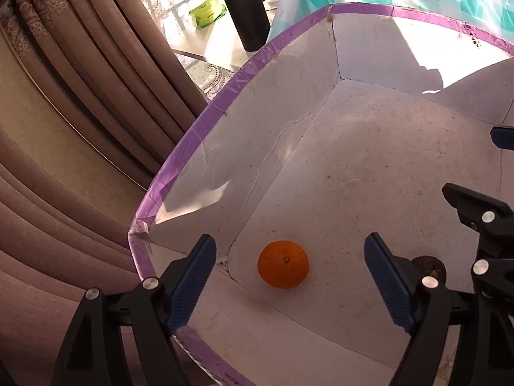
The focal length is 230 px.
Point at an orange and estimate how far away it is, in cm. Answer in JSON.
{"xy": [283, 264], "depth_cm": 16.9}
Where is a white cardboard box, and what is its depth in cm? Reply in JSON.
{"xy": [237, 83], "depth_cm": 16.8}
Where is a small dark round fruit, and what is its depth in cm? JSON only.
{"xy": [428, 266], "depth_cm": 13.5}
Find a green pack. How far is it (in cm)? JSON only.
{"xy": [207, 11], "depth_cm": 62.6}
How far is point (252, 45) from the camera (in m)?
0.381
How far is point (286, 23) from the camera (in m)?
0.205
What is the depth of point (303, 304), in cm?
17.5
